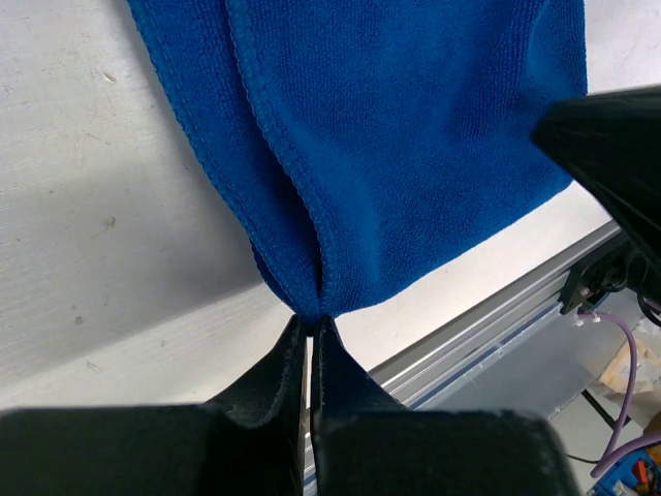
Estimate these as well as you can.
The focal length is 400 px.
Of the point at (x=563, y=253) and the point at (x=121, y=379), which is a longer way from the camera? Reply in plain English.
That's the point at (x=563, y=253).

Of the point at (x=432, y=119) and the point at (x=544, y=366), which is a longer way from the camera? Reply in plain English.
That's the point at (x=544, y=366).

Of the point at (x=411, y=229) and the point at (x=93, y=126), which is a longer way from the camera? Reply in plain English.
That's the point at (x=411, y=229).

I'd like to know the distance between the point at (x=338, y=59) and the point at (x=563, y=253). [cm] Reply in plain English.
Estimated: 30.9 centimeters.

